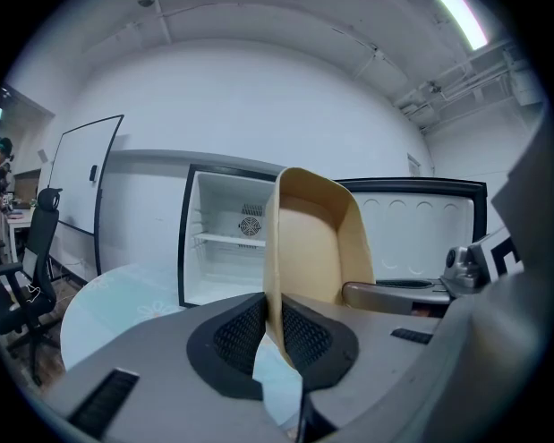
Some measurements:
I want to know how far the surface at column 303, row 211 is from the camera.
15.6 centimetres.

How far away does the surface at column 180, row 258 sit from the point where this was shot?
34.7 centimetres.

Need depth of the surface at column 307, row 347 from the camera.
5.9 centimetres.

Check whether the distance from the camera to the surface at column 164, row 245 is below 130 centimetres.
Yes.

